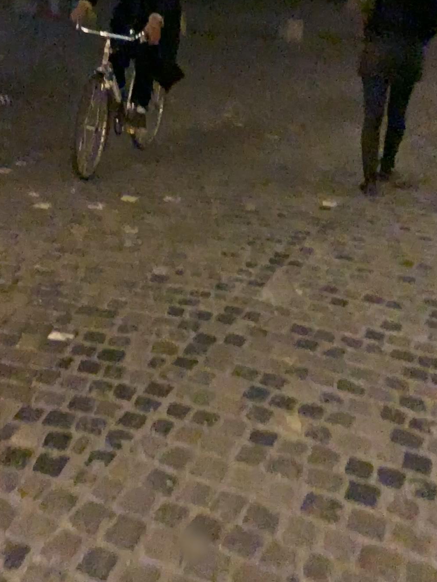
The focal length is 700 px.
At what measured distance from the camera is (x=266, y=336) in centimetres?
270

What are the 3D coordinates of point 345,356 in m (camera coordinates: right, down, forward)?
(0.47, 0.24, 2.60)

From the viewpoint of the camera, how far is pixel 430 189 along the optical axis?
15.7ft

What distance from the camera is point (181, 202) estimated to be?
427 centimetres

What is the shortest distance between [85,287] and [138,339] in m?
0.53

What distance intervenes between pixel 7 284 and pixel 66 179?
5.76ft

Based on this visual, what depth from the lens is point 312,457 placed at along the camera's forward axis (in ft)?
6.64

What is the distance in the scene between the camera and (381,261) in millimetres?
3536

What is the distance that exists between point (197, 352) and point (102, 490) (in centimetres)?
81

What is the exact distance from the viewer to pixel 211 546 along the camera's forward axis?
1670mm

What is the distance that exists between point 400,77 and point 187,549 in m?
3.59

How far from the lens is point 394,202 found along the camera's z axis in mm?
4512

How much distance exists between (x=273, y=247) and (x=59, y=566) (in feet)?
7.53

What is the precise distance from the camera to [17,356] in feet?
7.98

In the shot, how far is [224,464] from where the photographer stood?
1967 mm

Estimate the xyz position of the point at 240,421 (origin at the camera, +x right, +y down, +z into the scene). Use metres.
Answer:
(0.07, 0.41, 2.17)

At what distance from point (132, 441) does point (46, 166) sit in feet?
10.7

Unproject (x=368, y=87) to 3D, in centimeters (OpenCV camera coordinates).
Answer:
(94, -128, 438)
